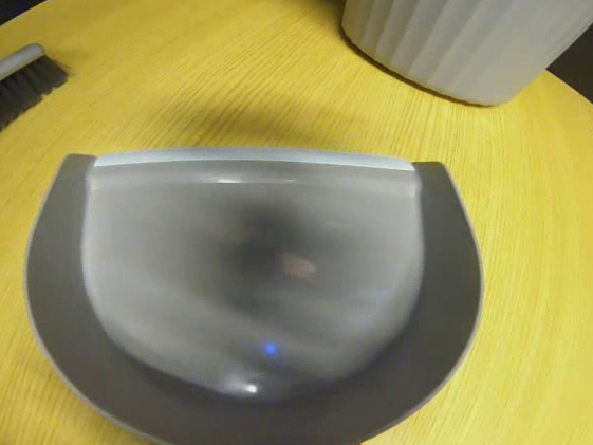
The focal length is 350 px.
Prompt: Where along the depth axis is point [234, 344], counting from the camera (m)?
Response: 0.146 m.

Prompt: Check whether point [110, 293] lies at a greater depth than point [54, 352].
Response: Yes.

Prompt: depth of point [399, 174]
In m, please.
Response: 0.193 m.

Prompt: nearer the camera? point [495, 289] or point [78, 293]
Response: Point [78, 293].

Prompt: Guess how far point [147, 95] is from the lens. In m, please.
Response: 0.230 m.

